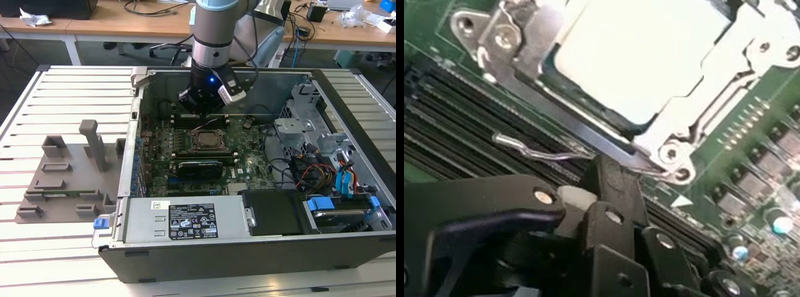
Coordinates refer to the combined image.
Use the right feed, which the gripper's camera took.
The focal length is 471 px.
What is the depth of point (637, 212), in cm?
13.7
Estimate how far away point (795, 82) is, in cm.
16.6
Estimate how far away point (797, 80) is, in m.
0.165
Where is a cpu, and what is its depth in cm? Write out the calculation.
Location: (643, 39)
Edges: (589, 2), (694, 83)
Size in the image = √((694 - 589)² + (83 - 2)²) = 133 px
True size ≈ 4.4 cm
Depth = focal length × true size / size in the image = 471 × 4.4 / 133 = 15.6 cm
